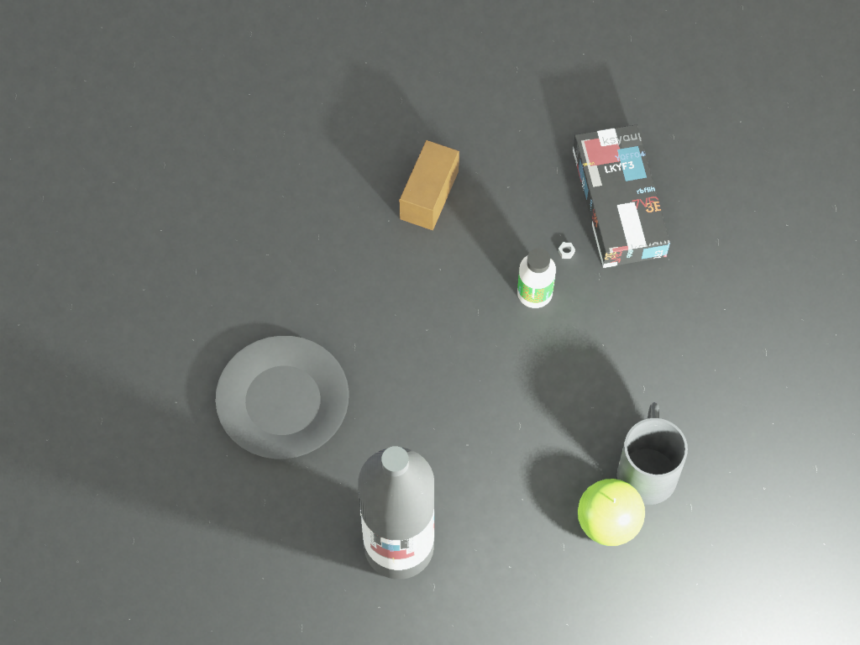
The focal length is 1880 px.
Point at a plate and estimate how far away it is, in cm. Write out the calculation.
Pixel: (282, 397)
Edge pixels: (216, 397), (348, 397)
Apparent span = 348 - 216 = 132 px
Actual span ≈ 17.1 cm
Distance from the camera = focal length * actual span / apparent span = 1880 * 17.1 / 132 = 243.5 cm
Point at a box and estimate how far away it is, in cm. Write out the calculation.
Pixel: (429, 185)
Edge pixels: (412, 223), (445, 147)
Apparent span = sqrt((445 - 412)^2 + (223 - 147)^2) = 83 px
Actual span ≈ 11.2 cm
Distance from the camera = focal length * actual span / apparent span = 1880 * 11.2 / 83 = 253.7 cm
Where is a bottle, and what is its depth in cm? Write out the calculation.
Pixel: (397, 511)
Edge pixels: (360, 512), (433, 512)
Apparent span = 433 - 360 = 73 px
Actual span ≈ 8.5 cm
Distance from the camera = focal length * actual span / apparent span = 1880 * 8.5 / 73 = 218.9 cm
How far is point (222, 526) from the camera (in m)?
2.38
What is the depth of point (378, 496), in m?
2.13
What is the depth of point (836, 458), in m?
2.42
